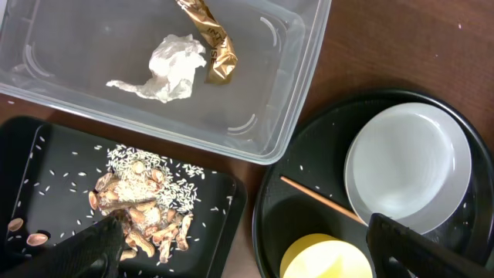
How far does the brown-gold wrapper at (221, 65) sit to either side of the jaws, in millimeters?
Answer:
29mm to the left, approximately.
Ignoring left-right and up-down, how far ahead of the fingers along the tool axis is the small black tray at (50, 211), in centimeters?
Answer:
Approximately 16.4cm.
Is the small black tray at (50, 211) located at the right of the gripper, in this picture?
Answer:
No.
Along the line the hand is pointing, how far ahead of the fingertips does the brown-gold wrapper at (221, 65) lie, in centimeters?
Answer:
22.5cm from the fingertips.
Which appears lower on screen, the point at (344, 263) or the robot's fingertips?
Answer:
In the frame, the point at (344, 263) appears lower than the robot's fingertips.
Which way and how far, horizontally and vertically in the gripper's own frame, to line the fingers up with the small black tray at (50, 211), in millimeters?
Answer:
The gripper should go 243mm to the left and 142mm down.
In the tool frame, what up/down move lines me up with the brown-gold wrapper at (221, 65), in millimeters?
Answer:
It's 22mm up in the gripper's frame.
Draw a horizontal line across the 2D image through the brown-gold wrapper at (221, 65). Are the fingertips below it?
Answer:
Yes.
